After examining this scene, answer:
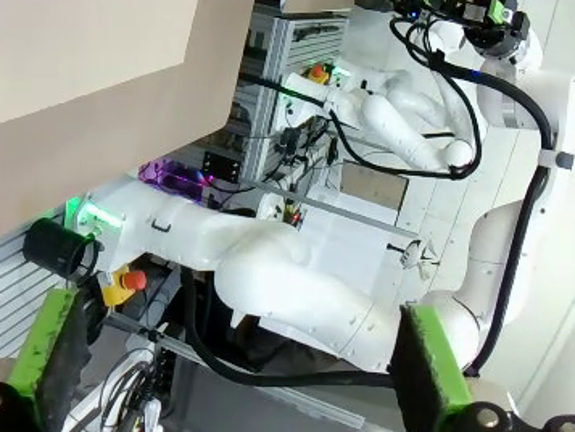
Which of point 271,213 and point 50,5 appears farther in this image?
point 271,213

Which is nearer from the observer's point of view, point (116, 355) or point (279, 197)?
point (116, 355)

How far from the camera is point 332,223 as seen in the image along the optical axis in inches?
80.52

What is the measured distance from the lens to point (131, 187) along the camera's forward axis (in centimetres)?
98.3

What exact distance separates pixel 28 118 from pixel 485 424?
57.7 centimetres

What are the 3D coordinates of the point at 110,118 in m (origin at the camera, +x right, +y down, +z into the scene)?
(-0.233, -0.128, 0.738)

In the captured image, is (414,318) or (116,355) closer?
(414,318)

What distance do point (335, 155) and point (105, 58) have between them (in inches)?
87.10

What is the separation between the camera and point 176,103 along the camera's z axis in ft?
2.98

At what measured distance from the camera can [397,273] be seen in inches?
124.05

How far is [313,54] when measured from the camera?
85.17 inches

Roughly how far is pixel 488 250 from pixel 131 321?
31.24 inches

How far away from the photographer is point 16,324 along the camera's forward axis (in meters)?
0.91

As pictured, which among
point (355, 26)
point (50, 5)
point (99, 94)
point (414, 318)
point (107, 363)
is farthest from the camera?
point (355, 26)

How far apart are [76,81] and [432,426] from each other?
1.451 ft

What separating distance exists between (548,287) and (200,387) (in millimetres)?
2193

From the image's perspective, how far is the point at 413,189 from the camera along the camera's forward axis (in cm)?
308.6

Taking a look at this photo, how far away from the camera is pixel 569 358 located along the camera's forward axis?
322.0 cm

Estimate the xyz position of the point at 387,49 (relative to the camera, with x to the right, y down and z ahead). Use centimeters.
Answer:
(52.3, -83.7, 287.3)

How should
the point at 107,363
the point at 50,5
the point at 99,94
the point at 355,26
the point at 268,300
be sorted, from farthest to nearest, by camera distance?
the point at 355,26
the point at 107,363
the point at 268,300
the point at 99,94
the point at 50,5

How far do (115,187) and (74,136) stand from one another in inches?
12.36

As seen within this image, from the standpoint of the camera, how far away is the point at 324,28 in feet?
7.22

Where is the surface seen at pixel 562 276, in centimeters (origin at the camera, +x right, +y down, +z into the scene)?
(164.1, 37.9, 321.1)
